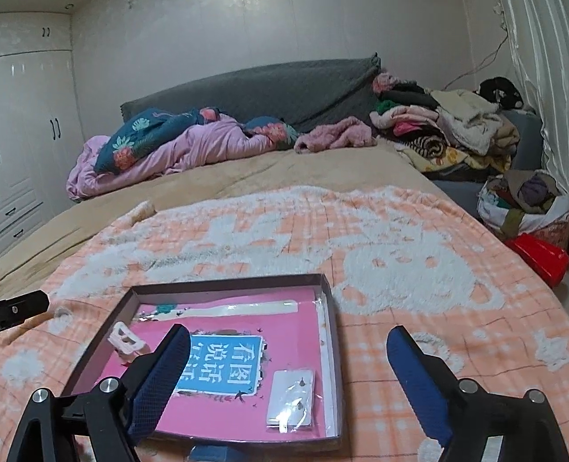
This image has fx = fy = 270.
**What's the distance to point (349, 161) from the camera position? (in cm) Answer in JSON.**
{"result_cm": 108}

**What's the camera's distance to point (476, 193)? (in cm) Answer in JSON.**
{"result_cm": 127}

**How far away from the viewer does point (449, 66) sit? (in cm) Answer in JSON.**
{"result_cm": 161}

**Let me know the depth of point (87, 323). (in cm) Answer in JSON.**
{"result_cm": 35}

**Estimate how far from the lens point (237, 111) is. (in cm) Answer in JSON.**
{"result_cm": 189}

**Tell me the distance from the viewpoint to point (163, 365). (in cm) Answer in JSON.**
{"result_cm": 8}

